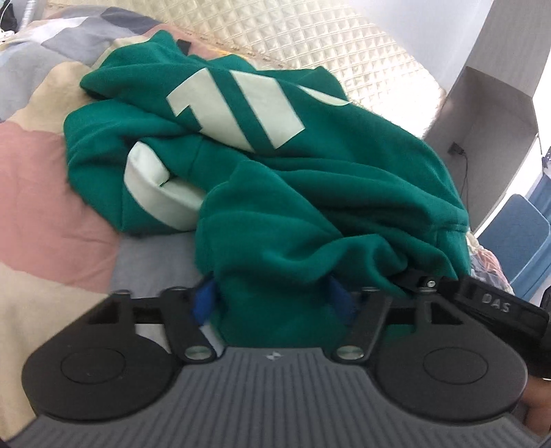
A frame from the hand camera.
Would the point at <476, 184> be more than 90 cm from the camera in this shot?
Yes

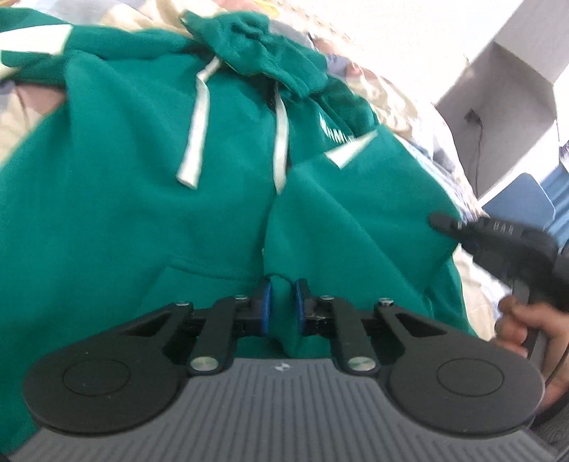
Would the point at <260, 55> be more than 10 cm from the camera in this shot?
Yes

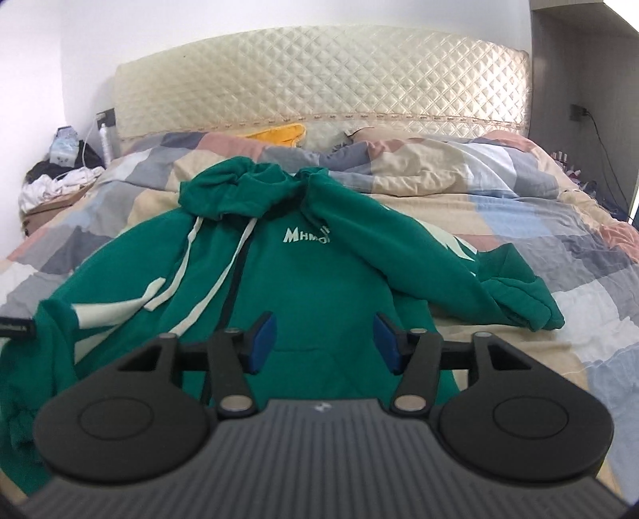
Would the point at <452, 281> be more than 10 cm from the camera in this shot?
Yes

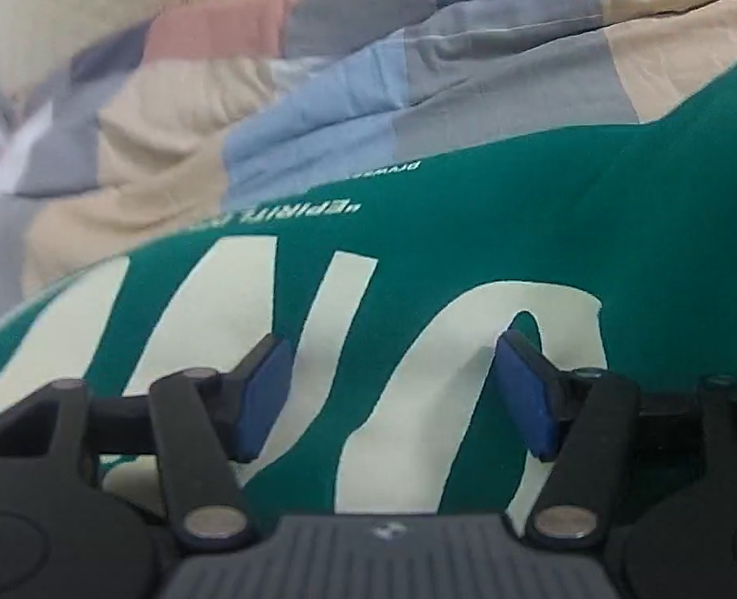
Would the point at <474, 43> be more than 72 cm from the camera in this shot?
No

